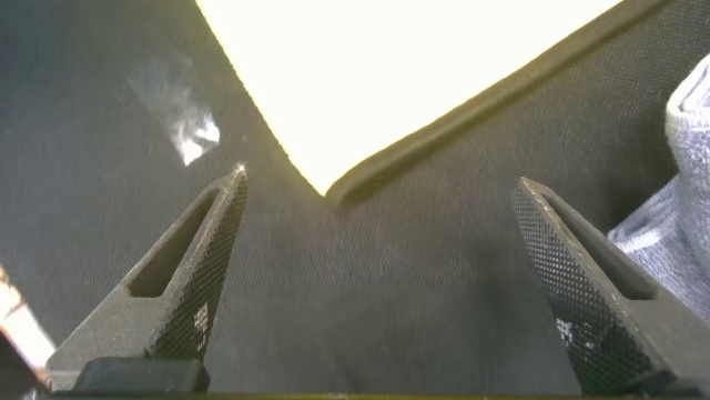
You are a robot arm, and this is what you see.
Quick one: depth of point x=313, y=185? (in centimeters) Answer in JSON.
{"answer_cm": 18.7}

what is distance of point x=260, y=300 to the camera
(in centimeters) Answer in JSON.
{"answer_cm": 19.2}

What's the straight distance from point x=592, y=249 over to point x=313, y=185? (in centimeters) Answer in JSON.
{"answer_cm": 12.7}

Is point x=401, y=108 in front of point x=592, y=249, as seen from the camera? Answer in JSON.
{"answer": false}

Depth to point x=463, y=131, please. (in centimeters) Answer in JSON.
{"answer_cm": 17.8}

Tell me the distance from the camera to point x=405, y=253. (in centimeters) Answer in JSON.
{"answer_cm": 18.4}

Checking: how far is point x=280, y=349 from my camera right now? (in centimeters) Answer in JSON.
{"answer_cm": 19.2}

